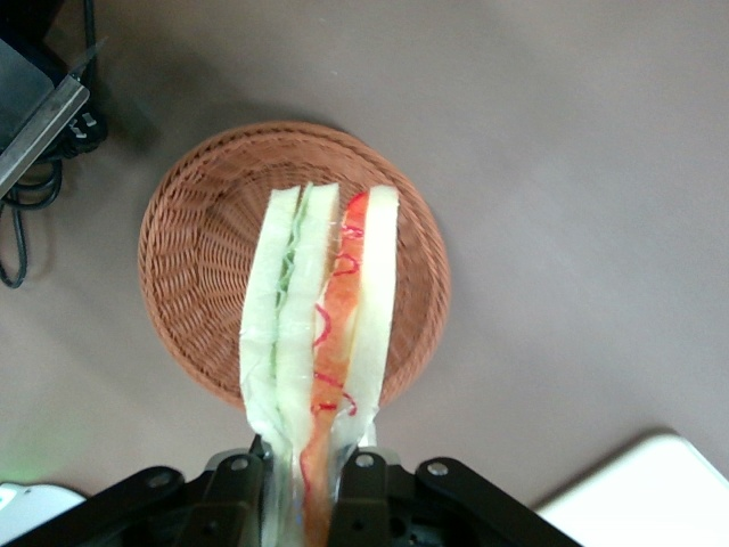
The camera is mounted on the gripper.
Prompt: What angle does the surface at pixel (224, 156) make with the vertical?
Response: 29 deg

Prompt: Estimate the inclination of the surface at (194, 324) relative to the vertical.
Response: 35 deg

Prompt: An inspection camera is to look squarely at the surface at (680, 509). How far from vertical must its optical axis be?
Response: 2 deg

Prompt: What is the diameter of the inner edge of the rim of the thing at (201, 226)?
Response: 267 mm

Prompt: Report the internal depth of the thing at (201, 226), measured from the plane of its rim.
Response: 43 mm

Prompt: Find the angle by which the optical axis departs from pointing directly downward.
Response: 18 deg

